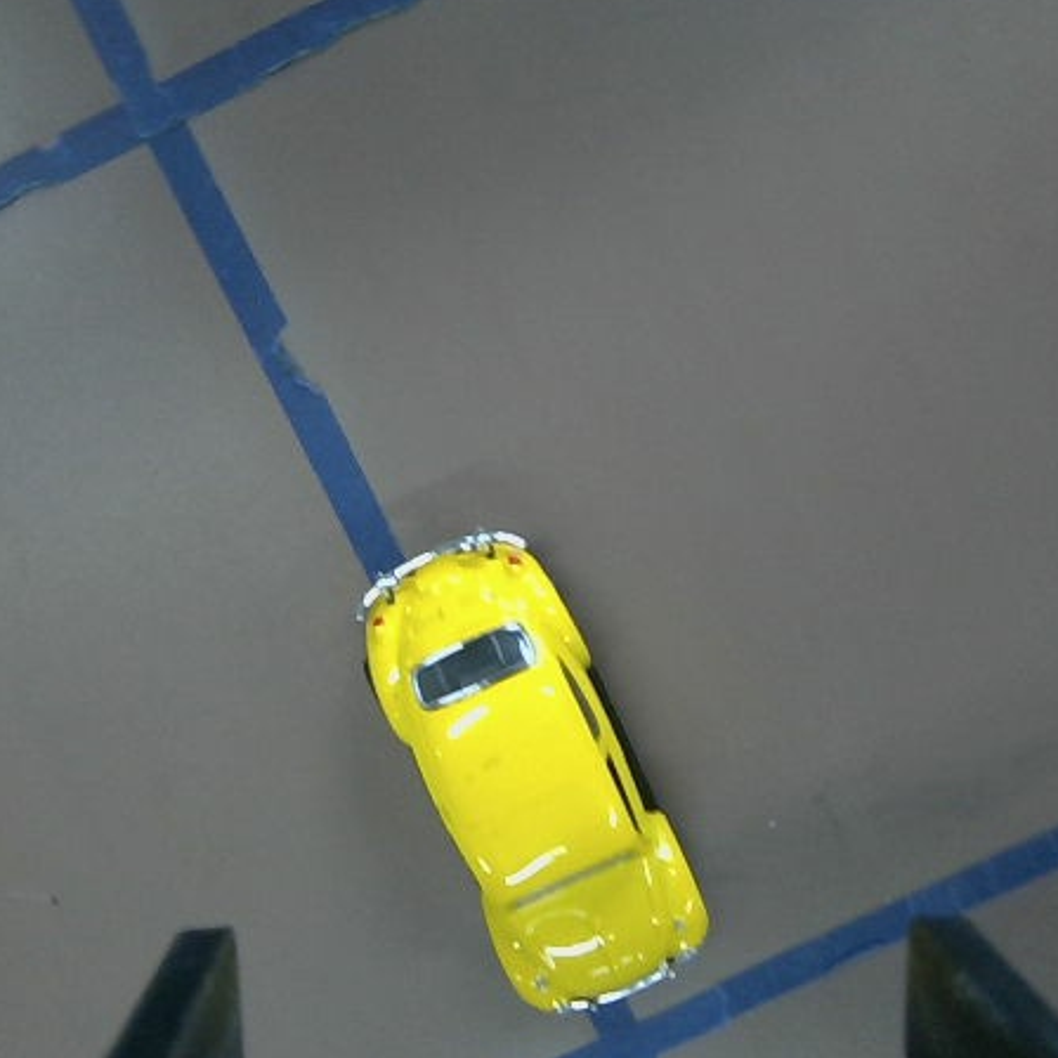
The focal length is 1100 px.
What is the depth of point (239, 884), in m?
0.268
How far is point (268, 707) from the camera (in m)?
0.263
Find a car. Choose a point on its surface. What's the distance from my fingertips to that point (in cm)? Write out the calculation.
Where the fingertips would meet: at (564, 945), depth ≈ 16.0 cm
Car: at (487, 686), depth ≈ 22.9 cm
Ahead = object depth - fingertip depth = 22.9 - 16.0 = 6.9 cm
Right of the fingertips ≈ -1.1 cm
Down from the fingertips ≈ -2.9 cm
Distance = sqrt(ahead^2 + right^2 + down^2) = sqrt(6.9^2 + (-1.1)^2 + (-2.9)^2) = 7.6 cm
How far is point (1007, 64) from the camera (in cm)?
24.3
